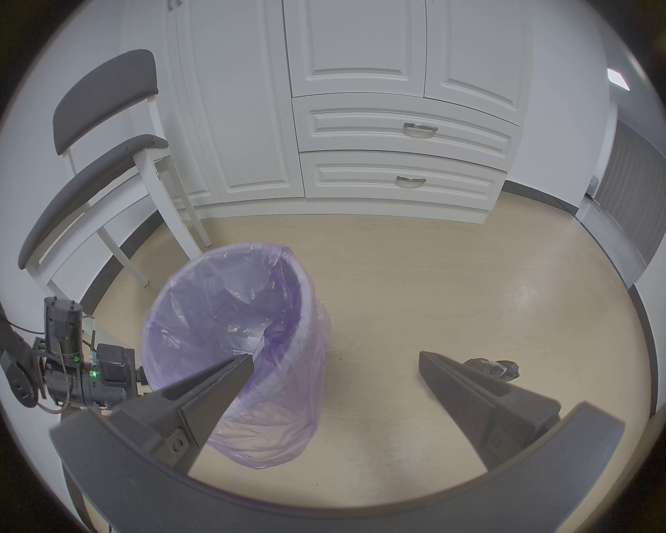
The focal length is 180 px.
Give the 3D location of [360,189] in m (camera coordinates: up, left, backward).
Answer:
(0.289, -0.104, -0.637)

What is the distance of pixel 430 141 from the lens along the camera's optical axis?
1.511ft

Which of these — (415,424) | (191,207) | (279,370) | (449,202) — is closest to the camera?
(279,370)

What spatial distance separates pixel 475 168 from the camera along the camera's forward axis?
48.9 cm

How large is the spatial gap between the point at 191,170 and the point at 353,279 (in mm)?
829

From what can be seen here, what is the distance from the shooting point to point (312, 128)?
1.591ft

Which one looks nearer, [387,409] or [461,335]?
[387,409]

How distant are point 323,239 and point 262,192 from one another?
33.4cm

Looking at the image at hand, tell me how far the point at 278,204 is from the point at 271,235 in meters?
0.158

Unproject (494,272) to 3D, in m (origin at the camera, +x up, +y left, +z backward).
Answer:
(-0.017, -0.548, -0.480)

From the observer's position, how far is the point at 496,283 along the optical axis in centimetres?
45.0

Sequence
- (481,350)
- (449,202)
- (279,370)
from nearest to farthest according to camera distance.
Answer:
(279,370) < (481,350) < (449,202)

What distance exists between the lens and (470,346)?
34.0 cm

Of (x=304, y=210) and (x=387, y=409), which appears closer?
(x=387, y=409)

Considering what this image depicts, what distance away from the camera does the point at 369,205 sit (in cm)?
69.4

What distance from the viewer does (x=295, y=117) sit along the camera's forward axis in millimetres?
461

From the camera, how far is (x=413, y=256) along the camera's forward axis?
548 mm

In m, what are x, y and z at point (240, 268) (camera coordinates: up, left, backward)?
(-0.002, 0.135, -0.246)

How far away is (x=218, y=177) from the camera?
24.91 inches

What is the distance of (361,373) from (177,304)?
1.163 ft

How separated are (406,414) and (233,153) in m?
0.924

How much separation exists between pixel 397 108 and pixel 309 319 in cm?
61.2

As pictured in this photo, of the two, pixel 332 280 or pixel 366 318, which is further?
pixel 332 280
